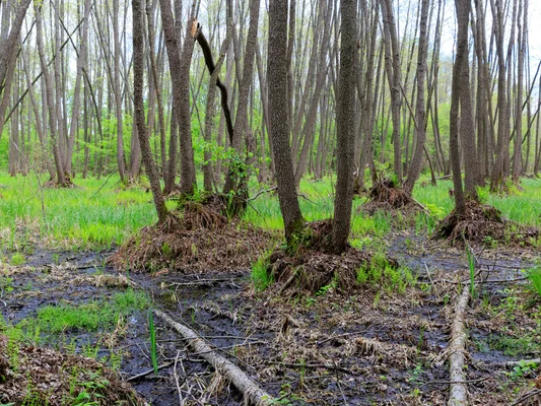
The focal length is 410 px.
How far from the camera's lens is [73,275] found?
15.1ft

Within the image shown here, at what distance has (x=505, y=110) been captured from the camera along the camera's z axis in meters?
11.9

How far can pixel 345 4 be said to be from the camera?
3620 millimetres

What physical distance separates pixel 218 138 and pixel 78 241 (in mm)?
4190

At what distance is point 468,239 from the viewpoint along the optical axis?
5.64 metres

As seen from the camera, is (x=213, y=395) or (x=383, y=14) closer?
(x=213, y=395)

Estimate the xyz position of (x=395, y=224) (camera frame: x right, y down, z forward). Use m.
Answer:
(2.26, 0.39, 7.30)

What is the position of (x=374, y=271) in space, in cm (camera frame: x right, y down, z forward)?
(102, 68, 398)

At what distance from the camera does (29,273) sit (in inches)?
182

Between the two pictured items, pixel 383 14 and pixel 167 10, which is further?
pixel 383 14

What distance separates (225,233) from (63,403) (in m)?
3.92

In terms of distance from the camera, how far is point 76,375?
80.4 inches

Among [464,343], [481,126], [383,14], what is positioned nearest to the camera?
[464,343]

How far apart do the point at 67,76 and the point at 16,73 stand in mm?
9307

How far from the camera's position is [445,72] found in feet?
103

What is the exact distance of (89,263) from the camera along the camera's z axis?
203 inches

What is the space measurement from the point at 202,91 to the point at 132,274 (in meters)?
20.7

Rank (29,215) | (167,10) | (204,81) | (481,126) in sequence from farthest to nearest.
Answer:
(204,81), (481,126), (29,215), (167,10)

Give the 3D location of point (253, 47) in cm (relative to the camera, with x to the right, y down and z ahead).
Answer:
(-27, -246, 640)

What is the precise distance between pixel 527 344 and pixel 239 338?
78.5 inches

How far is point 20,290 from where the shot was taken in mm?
4007

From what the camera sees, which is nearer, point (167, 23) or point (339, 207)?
point (339, 207)

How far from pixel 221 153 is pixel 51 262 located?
2603 mm
